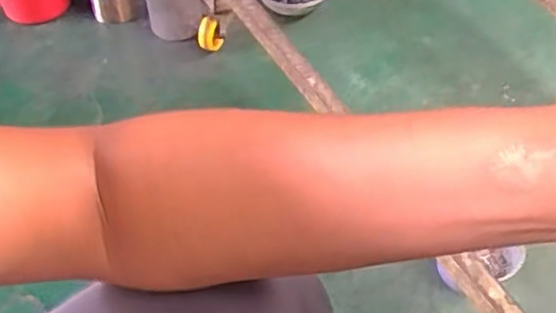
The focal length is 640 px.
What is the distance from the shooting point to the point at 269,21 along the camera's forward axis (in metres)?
1.012

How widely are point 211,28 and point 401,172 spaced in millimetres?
964

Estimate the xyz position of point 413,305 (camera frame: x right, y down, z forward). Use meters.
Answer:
(0.189, 0.208, 0.897)

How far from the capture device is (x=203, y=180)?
0.283 metres

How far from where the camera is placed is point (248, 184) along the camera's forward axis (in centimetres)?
27.1

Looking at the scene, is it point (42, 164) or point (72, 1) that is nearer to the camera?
point (42, 164)

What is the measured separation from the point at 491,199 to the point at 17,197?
0.201m

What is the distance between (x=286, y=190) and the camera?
26.2 cm

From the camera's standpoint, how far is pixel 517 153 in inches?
7.99

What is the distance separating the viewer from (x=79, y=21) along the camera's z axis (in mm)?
1227

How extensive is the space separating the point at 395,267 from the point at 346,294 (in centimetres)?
9.3

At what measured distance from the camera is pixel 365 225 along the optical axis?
0.819ft

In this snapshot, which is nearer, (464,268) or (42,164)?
(42,164)

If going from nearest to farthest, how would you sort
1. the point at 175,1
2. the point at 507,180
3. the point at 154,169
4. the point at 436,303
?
the point at 507,180 < the point at 154,169 < the point at 436,303 < the point at 175,1

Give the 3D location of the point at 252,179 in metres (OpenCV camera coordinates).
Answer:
(-0.011, 0.009, 0.270)

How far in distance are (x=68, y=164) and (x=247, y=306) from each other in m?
0.113

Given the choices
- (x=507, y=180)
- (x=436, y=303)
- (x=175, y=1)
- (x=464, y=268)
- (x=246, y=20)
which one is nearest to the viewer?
(x=507, y=180)

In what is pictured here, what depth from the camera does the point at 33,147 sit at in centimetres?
31.0

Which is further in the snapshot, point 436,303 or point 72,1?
point 72,1

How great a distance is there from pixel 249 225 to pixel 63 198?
0.295 feet

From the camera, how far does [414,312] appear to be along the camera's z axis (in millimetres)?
891

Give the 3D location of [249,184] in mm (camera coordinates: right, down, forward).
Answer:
(-12, 12, 271)

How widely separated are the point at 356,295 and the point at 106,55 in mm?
652
